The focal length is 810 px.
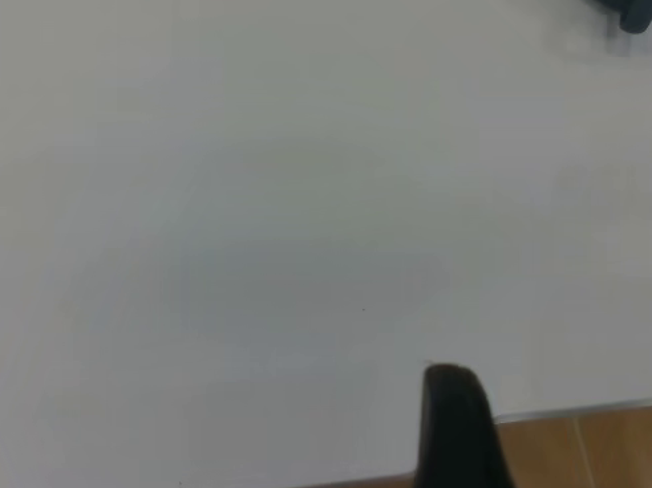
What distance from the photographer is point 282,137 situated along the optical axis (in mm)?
515

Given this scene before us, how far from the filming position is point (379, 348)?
46.0cm

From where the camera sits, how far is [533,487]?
48.51 inches

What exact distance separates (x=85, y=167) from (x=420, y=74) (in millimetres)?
222

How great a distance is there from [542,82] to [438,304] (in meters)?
0.170

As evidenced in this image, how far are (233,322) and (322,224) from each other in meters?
0.080

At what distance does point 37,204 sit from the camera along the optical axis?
0.496 m

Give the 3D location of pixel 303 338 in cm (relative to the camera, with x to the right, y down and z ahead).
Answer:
(-1.3, 5.4, 46.2)

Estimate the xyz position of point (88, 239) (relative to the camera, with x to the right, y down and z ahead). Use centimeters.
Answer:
(-14.2, -0.3, 48.7)

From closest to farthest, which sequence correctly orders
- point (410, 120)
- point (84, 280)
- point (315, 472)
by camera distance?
1. point (315, 472)
2. point (84, 280)
3. point (410, 120)

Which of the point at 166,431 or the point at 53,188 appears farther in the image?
the point at 53,188

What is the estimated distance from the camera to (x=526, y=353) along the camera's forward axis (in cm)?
45.8

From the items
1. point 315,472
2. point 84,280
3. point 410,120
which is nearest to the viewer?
point 315,472

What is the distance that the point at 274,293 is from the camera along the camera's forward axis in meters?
0.473

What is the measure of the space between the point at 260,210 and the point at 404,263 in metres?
0.093

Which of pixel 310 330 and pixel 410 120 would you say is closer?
pixel 310 330

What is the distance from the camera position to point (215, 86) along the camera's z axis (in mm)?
530

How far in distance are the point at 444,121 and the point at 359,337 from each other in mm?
154

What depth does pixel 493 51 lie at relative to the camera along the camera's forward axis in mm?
540

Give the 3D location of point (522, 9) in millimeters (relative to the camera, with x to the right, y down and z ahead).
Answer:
(133, -159, 554)

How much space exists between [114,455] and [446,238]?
224mm

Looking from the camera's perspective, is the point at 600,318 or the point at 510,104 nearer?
the point at 600,318

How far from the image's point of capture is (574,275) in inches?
18.77
